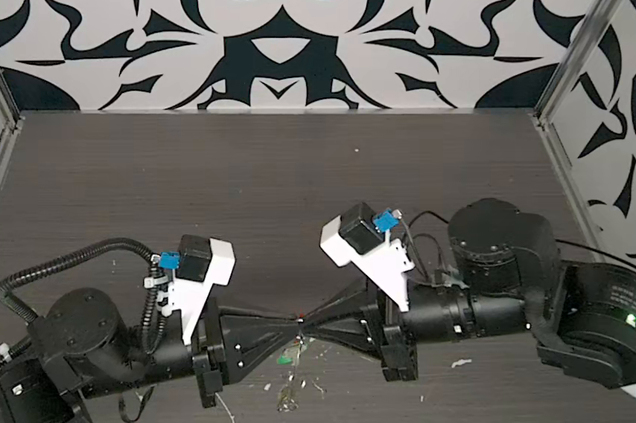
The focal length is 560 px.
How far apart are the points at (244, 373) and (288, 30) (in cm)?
75.8
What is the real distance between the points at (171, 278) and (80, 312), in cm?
8.0
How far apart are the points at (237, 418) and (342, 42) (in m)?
0.731
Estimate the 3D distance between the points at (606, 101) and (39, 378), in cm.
108.1
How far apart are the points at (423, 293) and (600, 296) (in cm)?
12.9
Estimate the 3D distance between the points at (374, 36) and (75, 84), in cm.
64.0
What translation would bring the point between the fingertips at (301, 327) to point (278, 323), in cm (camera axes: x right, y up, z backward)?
-2.2, 0.6, 0.7
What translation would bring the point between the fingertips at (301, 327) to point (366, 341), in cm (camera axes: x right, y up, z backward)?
5.6, -0.5, 2.8
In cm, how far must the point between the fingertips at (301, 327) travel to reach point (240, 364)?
6.7
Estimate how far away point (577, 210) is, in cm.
112.2
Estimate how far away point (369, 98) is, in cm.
126.4
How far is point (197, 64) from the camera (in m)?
1.173
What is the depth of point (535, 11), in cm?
109.3
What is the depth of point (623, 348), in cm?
39.3
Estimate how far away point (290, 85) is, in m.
1.223
